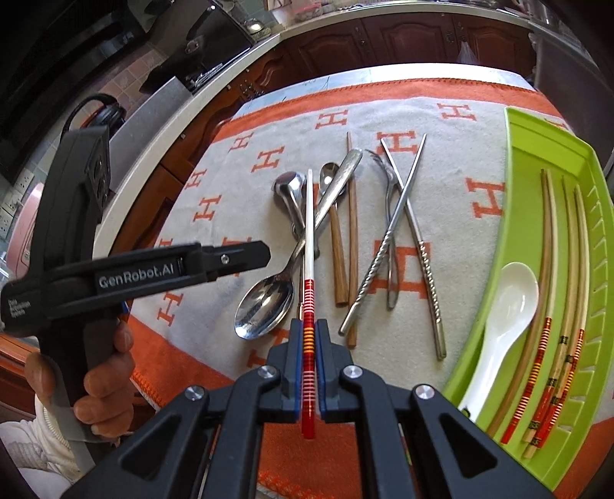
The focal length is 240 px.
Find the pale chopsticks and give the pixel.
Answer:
(307, 238)

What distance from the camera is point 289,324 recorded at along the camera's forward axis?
0.186 meters

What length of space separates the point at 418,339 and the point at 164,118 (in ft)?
2.184

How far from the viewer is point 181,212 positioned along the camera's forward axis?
0.352 meters

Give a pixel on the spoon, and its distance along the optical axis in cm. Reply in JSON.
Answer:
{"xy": [265, 307], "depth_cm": 18.5}

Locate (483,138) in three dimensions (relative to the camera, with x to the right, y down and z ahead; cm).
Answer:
(19.3, -13.9, 17.5)

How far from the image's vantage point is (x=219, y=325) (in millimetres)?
216

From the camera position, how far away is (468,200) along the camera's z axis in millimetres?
162

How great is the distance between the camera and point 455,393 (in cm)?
11.0

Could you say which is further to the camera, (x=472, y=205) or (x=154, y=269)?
(x=472, y=205)

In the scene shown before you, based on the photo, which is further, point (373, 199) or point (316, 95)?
point (316, 95)

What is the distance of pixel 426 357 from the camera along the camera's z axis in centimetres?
13.4

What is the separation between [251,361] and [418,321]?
0.453ft

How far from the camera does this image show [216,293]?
23.6cm

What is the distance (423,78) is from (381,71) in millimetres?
100

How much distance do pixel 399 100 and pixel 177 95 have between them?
1.803 feet

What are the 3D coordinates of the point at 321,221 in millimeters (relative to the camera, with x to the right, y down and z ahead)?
(13, -40, 214)

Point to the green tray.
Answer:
(510,238)

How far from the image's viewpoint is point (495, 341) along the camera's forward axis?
4.24 inches

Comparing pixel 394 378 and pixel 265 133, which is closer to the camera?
pixel 394 378
